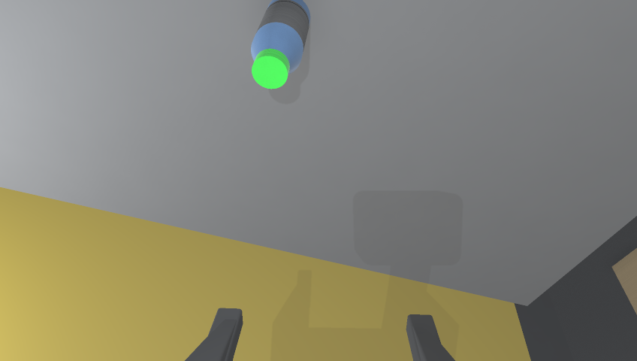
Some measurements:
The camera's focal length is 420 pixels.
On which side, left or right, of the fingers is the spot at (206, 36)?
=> I'm going with left.
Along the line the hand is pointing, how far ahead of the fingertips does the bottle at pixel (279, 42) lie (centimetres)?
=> Estimated 23 cm.
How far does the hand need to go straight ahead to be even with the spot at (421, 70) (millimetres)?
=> 342 mm more.
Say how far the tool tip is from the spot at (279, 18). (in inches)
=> Looks like 11 in.
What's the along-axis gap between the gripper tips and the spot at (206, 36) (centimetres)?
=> 34 cm in the pointing direction.
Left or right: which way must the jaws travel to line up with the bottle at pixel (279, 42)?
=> Left, judging by the image.
